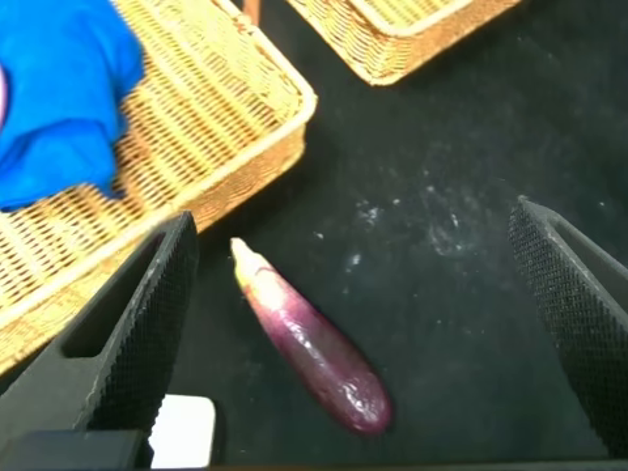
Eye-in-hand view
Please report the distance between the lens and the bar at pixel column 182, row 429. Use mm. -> 276 millimeters from the camera.
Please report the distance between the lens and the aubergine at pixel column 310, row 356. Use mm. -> 286 millimeters from the camera.
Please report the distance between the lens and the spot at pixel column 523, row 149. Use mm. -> 418 millimeters from the camera.
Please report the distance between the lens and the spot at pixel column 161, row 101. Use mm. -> 370 millimeters from the camera.
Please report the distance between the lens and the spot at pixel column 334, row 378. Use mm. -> 281 millimeters from the camera.
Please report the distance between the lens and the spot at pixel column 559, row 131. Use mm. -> 433 millimeters from the camera.
